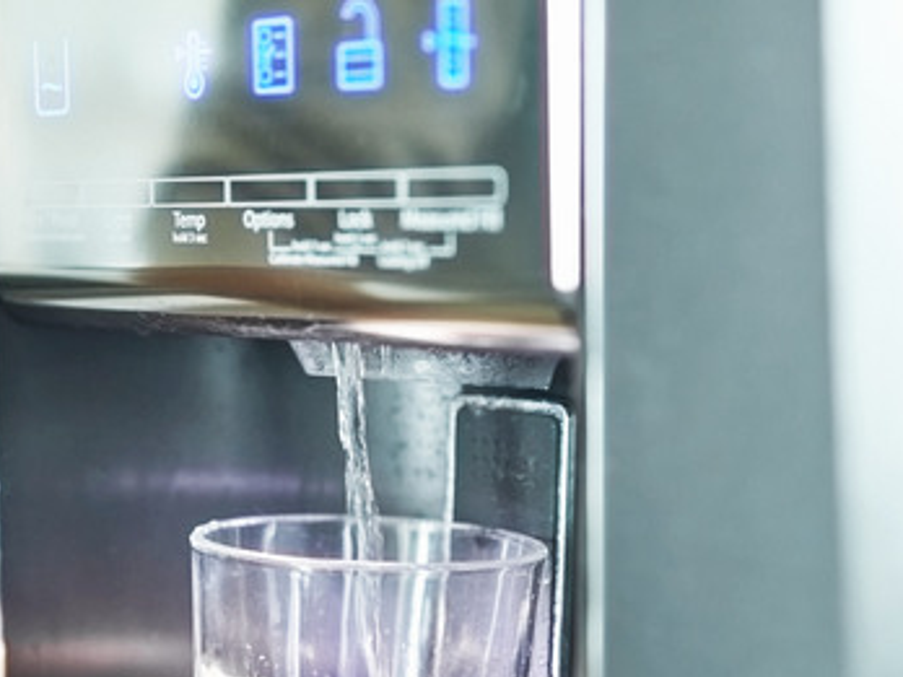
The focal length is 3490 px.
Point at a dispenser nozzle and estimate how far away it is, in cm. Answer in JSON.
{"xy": [429, 364], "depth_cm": 115.7}
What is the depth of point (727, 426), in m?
0.990
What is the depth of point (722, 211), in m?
0.984
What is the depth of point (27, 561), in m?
1.284
